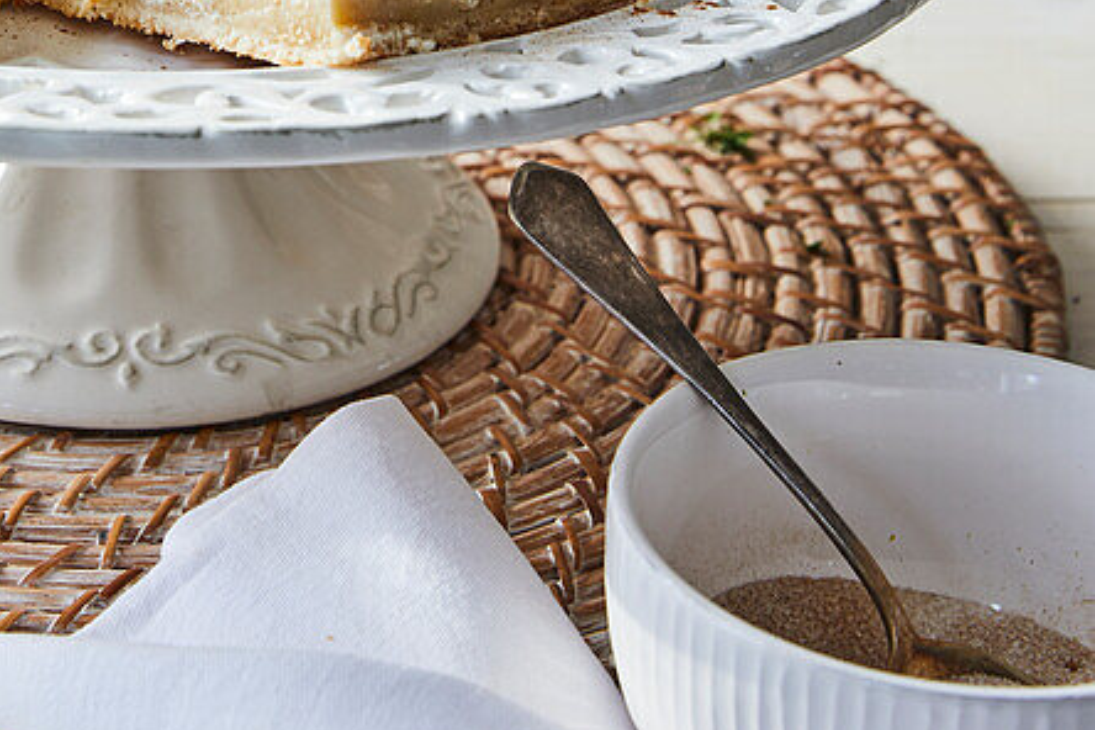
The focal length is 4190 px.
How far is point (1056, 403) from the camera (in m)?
0.69
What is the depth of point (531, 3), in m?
0.73
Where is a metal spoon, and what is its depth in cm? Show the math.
Pixel: (679, 344)
Endpoints: (521, 171), (997, 681)
Span in pixels = √((997 - 521)² + (681 - 171)²) = 698 px
Physical span ≈ 12.1 cm
Depth = focal length · physical span / span in pixels = 4190 · 12.1 / 698 = 72.6 cm
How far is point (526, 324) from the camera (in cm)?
78.6
